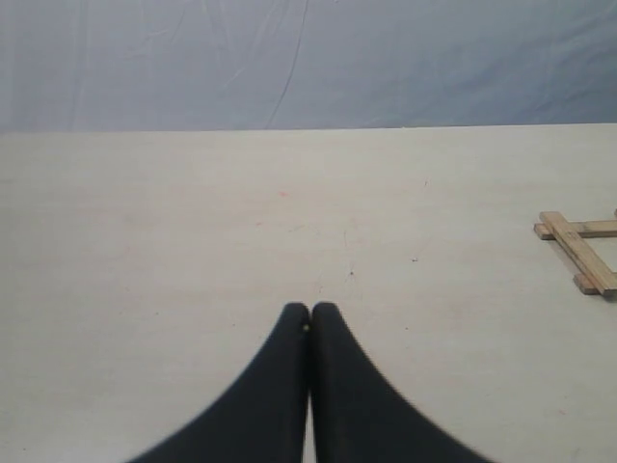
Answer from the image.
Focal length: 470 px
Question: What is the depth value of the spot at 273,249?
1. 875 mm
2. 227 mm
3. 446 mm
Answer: 3

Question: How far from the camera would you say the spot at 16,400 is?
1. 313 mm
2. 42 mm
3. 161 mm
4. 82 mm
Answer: 1

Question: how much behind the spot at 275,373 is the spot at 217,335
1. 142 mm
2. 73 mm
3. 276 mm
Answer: 3

